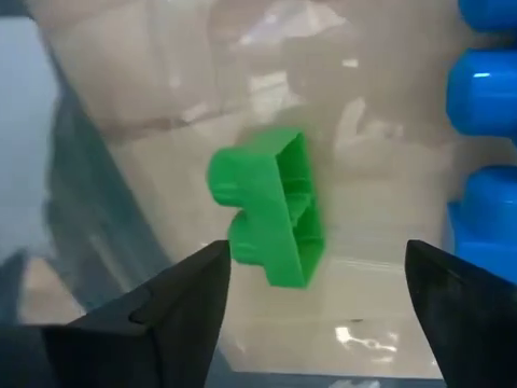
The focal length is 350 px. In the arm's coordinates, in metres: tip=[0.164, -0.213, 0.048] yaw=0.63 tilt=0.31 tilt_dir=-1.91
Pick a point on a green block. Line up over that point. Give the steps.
Green block: pixel (270, 210)
Spot straight below the gripper: (346, 174)
Gap right in the picture ≈ -0.022 m
Gap up in the picture ≈ 0.001 m
Picture right, in the arm's axes = (cos(yaw), sin(yaw)) = (cos(0.63), sin(0.63)) = (0.808, 0.589)
Picture up, in the arm's axes = (-sin(yaw), cos(yaw)) = (-0.589, 0.808)
Move = gap right * picture right + gap up * picture up = -0.022 * (0.808, 0.589) + 0.001 * (-0.589, 0.808) = (-0.018, -0.012) m
New position = tip + move = (0.164, -0.213) + (-0.018, -0.012) = (0.146, -0.225) m
Distance to move = sqrt((-0.018)^2 + (-0.012)^2) = 0.022 m
Lined up before the move (within 0.02 m)? 0.022 >= 0.02, so no
